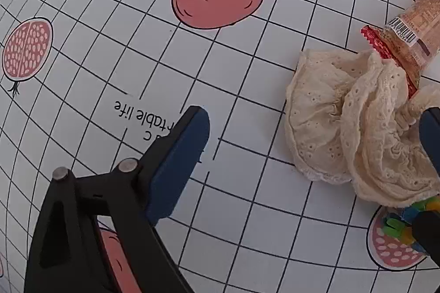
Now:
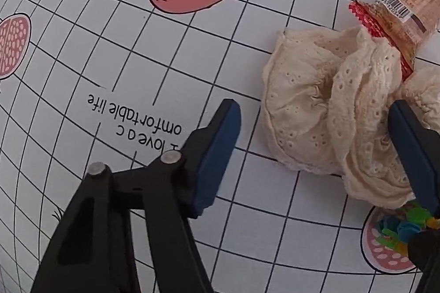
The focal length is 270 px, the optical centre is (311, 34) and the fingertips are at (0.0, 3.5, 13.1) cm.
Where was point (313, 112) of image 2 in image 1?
[331, 127]
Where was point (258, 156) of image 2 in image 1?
[278, 161]
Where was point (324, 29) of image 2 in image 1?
[340, 50]
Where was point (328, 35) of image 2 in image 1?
[344, 57]
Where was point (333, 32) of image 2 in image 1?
[349, 53]
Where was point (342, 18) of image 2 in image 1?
[354, 38]
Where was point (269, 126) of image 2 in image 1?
[292, 139]
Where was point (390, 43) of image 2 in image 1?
[397, 63]
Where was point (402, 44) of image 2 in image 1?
[408, 66]
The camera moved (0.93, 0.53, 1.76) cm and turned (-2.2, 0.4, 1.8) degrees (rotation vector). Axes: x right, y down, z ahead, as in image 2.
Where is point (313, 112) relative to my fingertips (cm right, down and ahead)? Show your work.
Same point in image 1: (331, 127)
Lens distortion: small
Corrected for the turn = (331, 127) rotated by (2.2, -0.4, -1.8) degrees = (332, 115)
Disparity in x = 332 - 313 = 19 px
Pixels from centre = 332 - 311 = 21 px
Depth = (focal length * move right - pixels from centre * move ahead) / disparity = (270 * 0.93 - 21 * 1.76) / 19 = (251.1 - 36.96) / 19 = 214.14 / 19 = 11.3 cm
Right of the camera = (x - centre x) * depth / focal length = (313 - 311) * 11.3 / 270 = 0.1 cm
Down from the camera = (y - centre y) * depth / focal length = (112 - 34) * 11.3 / 270 = 3.3 cm
From the fingertips = (right, down, depth) - fingertips = (0.1, 3.3, 11.3) - (0.0, 3.5, 13.1) = (0.1, -0.2, -1.8) cm
If I closed now, would that point be between the fingertips? yes
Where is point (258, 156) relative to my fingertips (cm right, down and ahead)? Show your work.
Same point in image 1: (278, 161)
Lens distortion: too large to triangulate
Depth by eye ~ 12.8 cm
Right of the camera ~ -2.8 cm
Down from the camera ~ 6.3 cm
From the fingertips = (right, down, depth) - fingertips = (-2.8, 6.3, 12.8) - (0.0, 3.5, 13.1) = (-2.8, 2.8, -0.3) cm
If I closed now, would that point be between the fingertips? no
